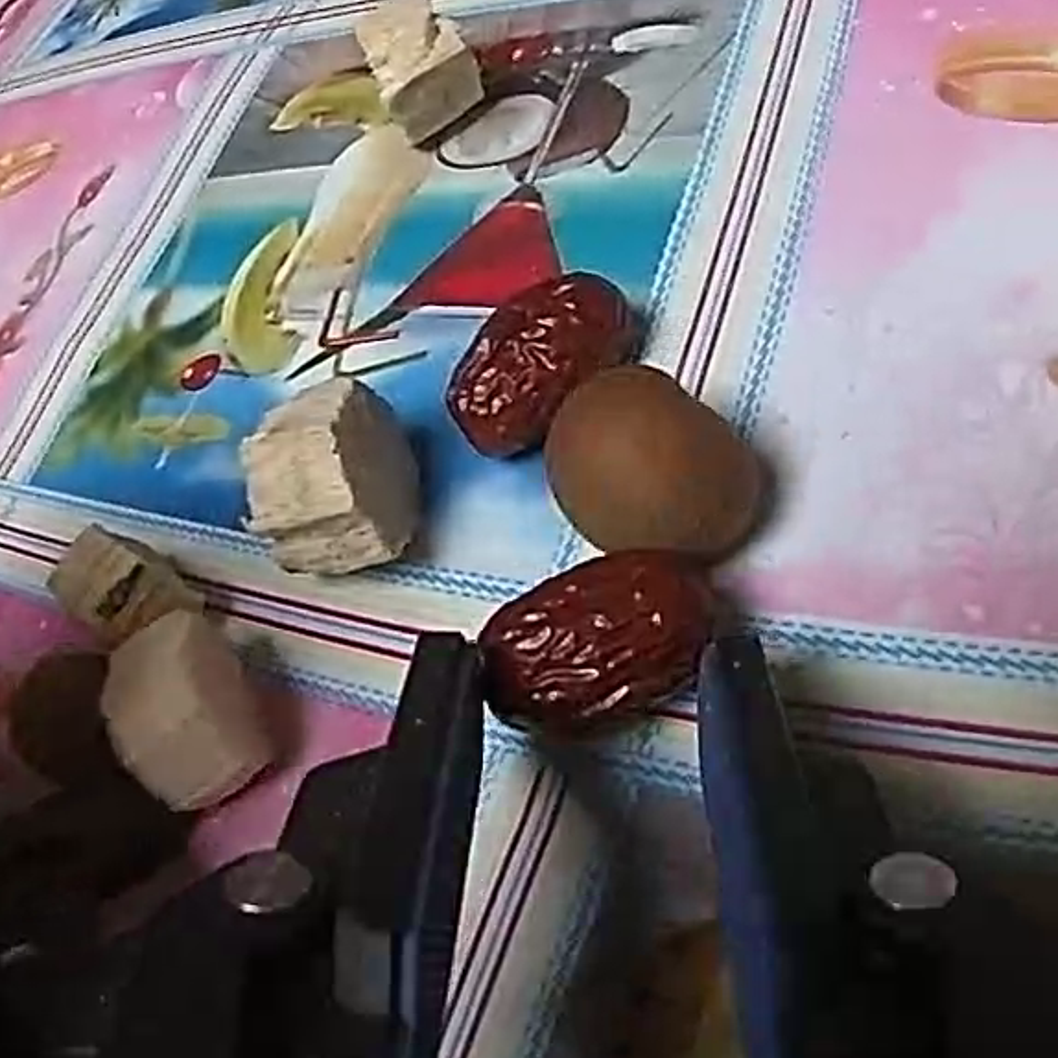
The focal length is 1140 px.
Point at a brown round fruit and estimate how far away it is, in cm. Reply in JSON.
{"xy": [653, 487], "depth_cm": 13.3}
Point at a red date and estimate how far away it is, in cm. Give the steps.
Position in the image: (603, 644)
Edges: (578, 564), (626, 717)
Span in the image = √((626 − 578)² + (717 − 564)²) = 160 px
Physical span ≈ 1.8 cm
Distance from the camera = focal length × physical span ÷ span in the image = 1140 × 1.8 ÷ 160 = 12.8 cm
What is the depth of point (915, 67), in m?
0.180
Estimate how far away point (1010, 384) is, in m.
0.141
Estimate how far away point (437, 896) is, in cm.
8.2
